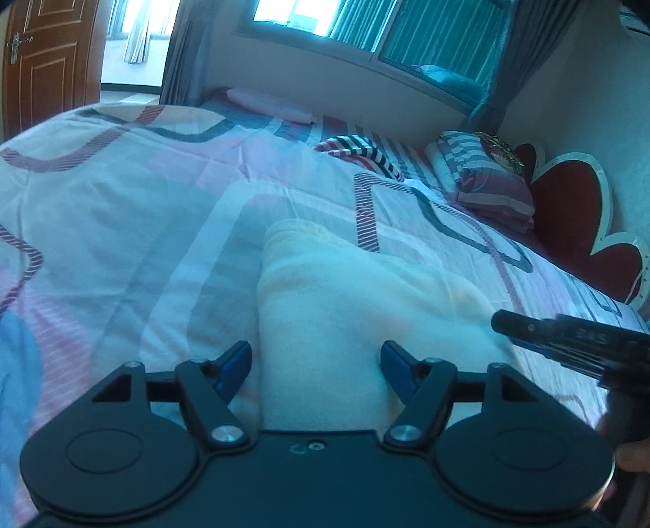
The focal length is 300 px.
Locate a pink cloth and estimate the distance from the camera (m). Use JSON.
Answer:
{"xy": [268, 104], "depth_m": 1.396}

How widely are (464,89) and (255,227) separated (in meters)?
2.282

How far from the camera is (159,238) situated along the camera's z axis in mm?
210

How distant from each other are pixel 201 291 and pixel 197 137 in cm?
25.6

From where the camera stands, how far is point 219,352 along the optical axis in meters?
0.168

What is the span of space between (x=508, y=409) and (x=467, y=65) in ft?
8.501

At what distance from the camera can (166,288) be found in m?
0.183

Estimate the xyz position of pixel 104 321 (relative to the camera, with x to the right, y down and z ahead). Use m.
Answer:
(-0.127, 0.028, 0.147)

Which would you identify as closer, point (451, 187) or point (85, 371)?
point (85, 371)

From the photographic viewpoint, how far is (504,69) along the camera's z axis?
1304 millimetres

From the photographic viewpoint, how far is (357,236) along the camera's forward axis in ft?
1.029

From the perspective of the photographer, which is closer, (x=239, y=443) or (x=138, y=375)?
(x=239, y=443)

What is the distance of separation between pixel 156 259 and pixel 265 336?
0.108 m

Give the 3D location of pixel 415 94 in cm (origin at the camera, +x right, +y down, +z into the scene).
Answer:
(61.7, -113.7, 158.7)

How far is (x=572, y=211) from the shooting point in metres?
1.169

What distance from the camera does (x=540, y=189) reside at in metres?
1.422

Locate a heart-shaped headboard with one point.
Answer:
[577, 219]

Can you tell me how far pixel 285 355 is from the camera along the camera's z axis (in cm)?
14.1

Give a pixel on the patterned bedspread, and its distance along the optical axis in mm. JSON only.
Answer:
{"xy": [122, 227], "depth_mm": 201}

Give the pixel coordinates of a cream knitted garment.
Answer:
(345, 308)

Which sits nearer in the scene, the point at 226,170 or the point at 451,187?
the point at 226,170
